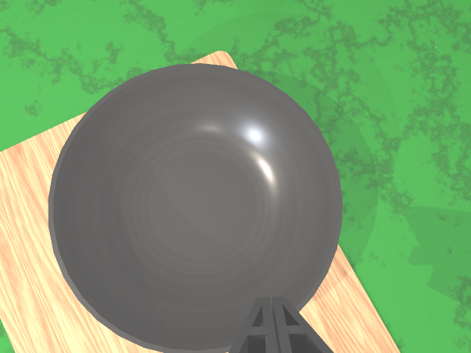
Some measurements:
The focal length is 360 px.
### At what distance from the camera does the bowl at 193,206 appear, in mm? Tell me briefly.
About 259 mm.

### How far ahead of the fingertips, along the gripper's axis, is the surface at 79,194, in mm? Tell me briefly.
109 mm more.

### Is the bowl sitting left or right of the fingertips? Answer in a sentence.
I'd say left.

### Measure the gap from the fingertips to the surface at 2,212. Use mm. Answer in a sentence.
I estimate 219 mm.

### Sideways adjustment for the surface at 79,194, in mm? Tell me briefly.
Approximately 111 mm to the left.

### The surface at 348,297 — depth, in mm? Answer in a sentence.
Its depth is about 259 mm.

